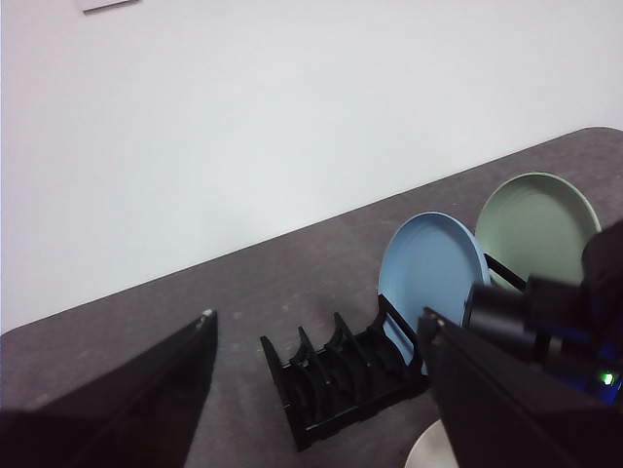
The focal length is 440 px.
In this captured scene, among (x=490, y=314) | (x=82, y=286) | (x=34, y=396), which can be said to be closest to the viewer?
(x=490, y=314)

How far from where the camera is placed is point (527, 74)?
94.5 centimetres

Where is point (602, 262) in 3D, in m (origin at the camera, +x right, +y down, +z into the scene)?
(0.159, 0.016, 0.250)

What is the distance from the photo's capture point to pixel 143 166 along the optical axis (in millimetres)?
779

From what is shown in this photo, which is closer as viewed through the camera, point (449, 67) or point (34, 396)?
point (34, 396)

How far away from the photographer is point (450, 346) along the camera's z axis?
0.353 ft

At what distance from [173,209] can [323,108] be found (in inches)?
13.43

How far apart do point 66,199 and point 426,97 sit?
2.294 feet

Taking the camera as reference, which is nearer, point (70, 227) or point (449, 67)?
point (70, 227)

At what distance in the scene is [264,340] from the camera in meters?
0.57

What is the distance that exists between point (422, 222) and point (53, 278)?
677mm

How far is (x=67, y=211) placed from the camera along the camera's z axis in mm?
773

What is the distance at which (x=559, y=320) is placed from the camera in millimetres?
270

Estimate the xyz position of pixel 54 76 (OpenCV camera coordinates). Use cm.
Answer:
(-40.1, -23.9, 67.2)

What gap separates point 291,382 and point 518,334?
1.157ft

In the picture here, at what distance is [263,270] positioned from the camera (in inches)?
33.20

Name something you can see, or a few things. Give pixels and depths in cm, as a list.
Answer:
- light blue plate (429, 274): 58.4 cm

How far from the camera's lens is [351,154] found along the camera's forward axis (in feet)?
2.98
